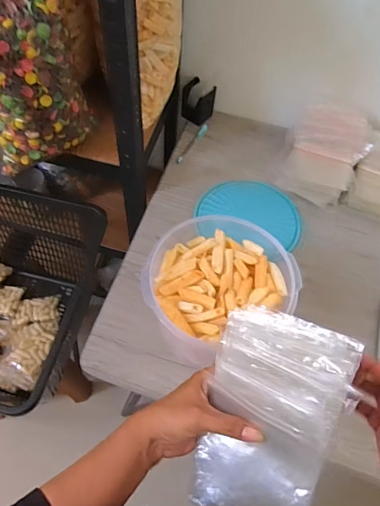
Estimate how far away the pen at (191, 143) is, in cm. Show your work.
Opposite edges: (207, 124), (178, 163)
Real size across the view ≈ 11.4 cm
Size in the image = √((207 − 178)² + (163 − 124)²) = 49 px
Focal length ≈ 400 px
Distance = focal length × real size / size in the image = 400 × 11.4 / 49 = 93.1 cm
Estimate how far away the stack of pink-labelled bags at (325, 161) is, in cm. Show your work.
Opposite edges: (349, 108), (303, 198)
Real size across the view ≈ 20.9 cm
Size in the image = √((349 − 303)² + (198 − 108)²) = 101 px
Distance = focal length × real size / size in the image = 400 × 20.9 / 101 = 82.8 cm
